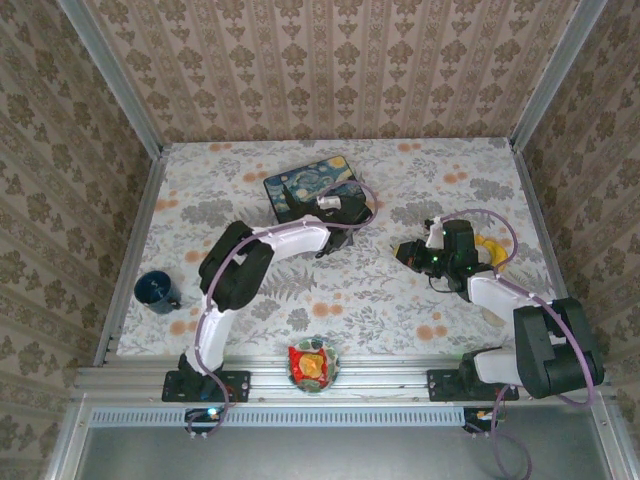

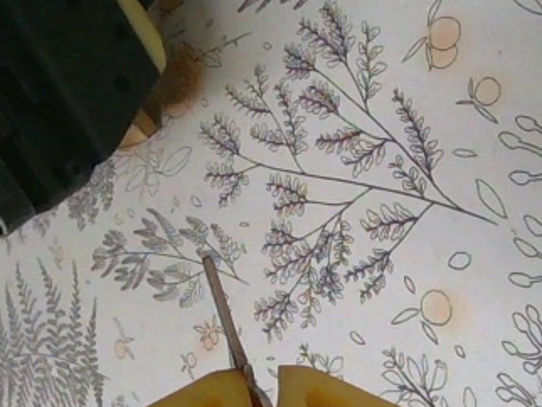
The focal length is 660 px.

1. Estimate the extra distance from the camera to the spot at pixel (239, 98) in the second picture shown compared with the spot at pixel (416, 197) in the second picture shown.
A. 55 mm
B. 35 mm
A
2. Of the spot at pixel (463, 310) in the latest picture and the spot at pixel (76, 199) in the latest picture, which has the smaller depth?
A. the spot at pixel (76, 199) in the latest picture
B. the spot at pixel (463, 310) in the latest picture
B
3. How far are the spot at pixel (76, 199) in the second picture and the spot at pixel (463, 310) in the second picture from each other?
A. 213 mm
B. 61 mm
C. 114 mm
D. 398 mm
A
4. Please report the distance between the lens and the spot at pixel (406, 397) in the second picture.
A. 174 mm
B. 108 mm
A
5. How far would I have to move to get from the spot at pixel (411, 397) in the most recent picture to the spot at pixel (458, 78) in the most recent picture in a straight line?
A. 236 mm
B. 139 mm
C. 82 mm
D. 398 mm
C
